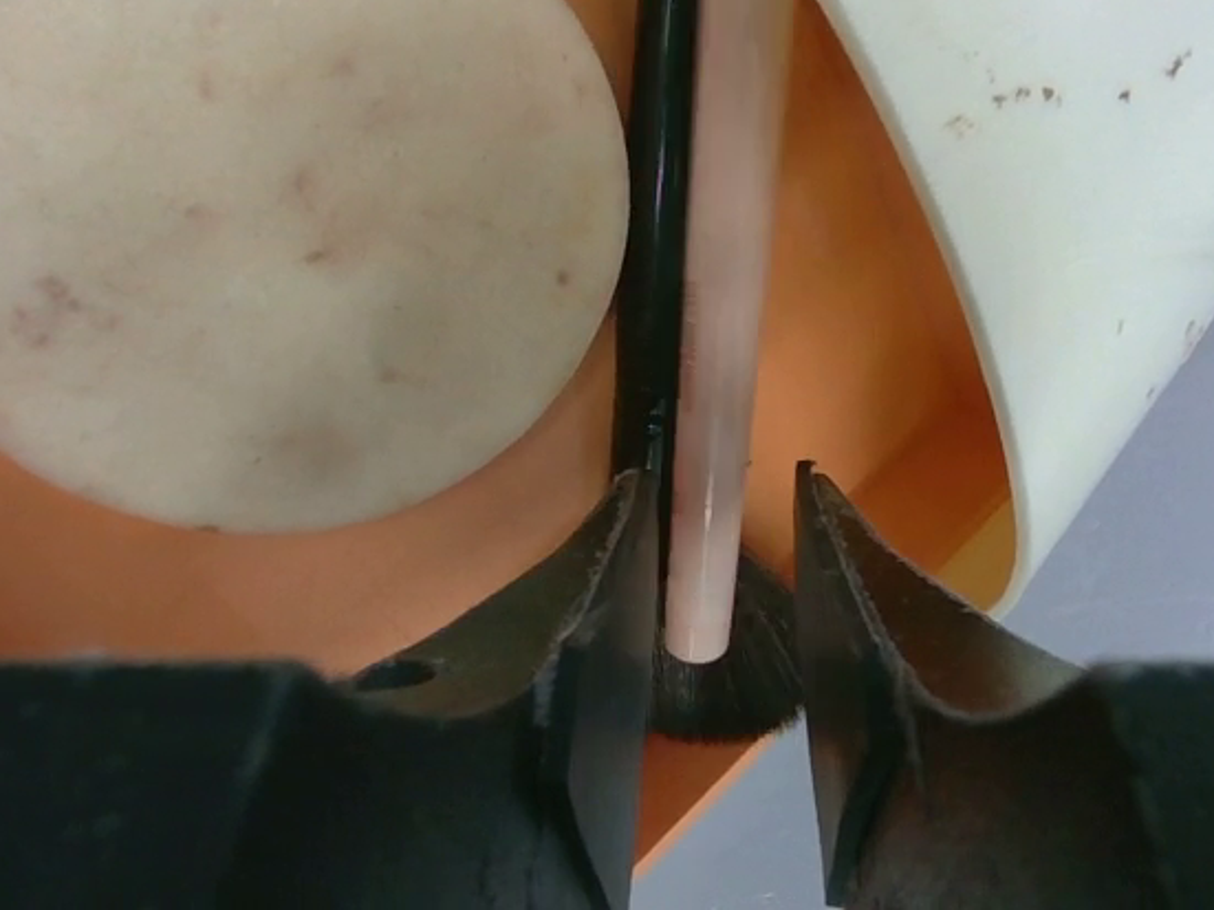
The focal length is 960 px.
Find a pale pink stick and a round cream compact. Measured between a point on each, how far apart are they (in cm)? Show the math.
Pale pink stick: pixel (743, 45), depth: about 13.4 cm
Round cream compact: pixel (243, 192), depth: about 11.5 cm
Offset in the image plane: about 6.6 cm
Depth offset = 13.4 - 11.5 = 1.9 cm
Straight-line distance = sqrt(offset in the image plane^2 + depth offset^2) = sqrt(6.6^2 + 1.9^2) = 6.9 cm
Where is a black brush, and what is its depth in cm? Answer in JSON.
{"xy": [730, 699], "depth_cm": 19.0}
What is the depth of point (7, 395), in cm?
10.9
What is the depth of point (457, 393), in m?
0.141
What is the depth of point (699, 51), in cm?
13.7
